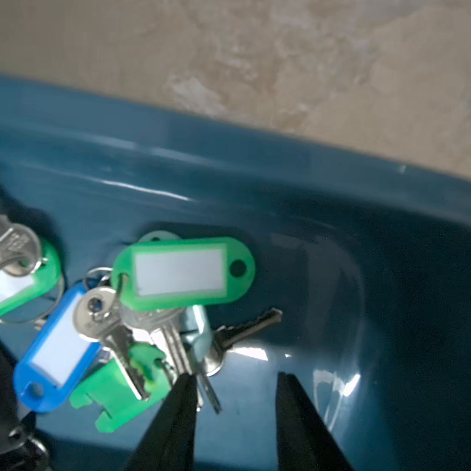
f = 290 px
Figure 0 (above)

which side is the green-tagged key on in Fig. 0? left
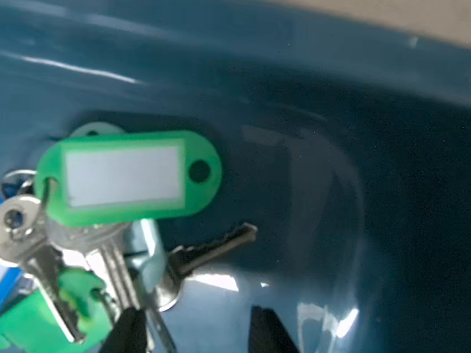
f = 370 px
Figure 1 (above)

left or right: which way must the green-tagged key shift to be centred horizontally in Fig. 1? right
